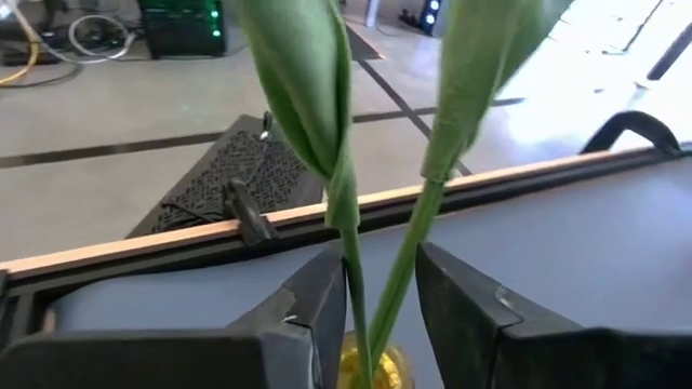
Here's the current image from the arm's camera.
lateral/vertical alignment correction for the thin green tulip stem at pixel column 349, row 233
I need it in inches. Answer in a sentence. Relative to where the gripper currently aims, the thin green tulip stem at pixel column 349, row 233 lies 0.4 inches left and 0.3 inches up.
